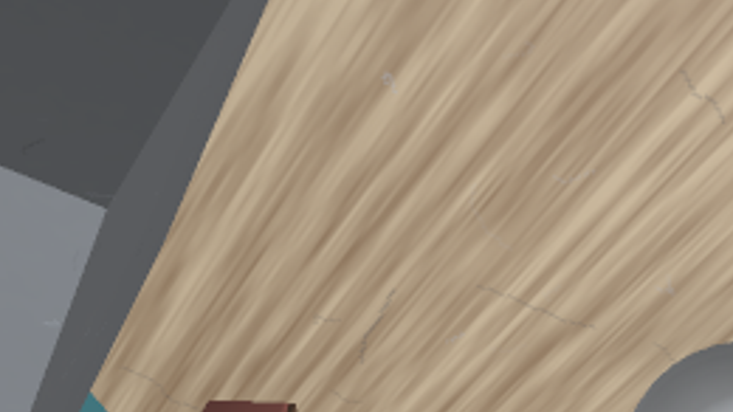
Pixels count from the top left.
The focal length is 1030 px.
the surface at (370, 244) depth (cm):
11.9
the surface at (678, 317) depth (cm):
11.9
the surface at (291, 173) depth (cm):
11.5
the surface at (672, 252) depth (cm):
11.3
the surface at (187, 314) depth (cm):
13.0
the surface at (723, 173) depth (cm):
10.6
